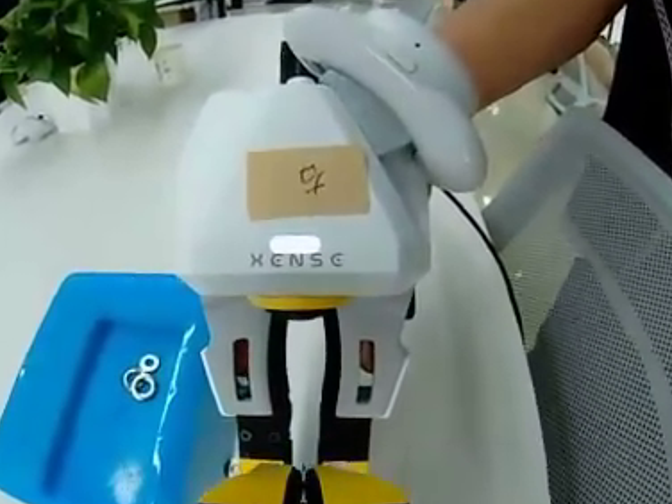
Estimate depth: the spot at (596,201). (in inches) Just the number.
11.0

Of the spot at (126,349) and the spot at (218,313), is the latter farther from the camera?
Nope.

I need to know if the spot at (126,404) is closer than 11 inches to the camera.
Yep.

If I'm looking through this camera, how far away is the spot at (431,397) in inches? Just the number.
9.3

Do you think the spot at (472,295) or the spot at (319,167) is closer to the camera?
spot at (319,167)

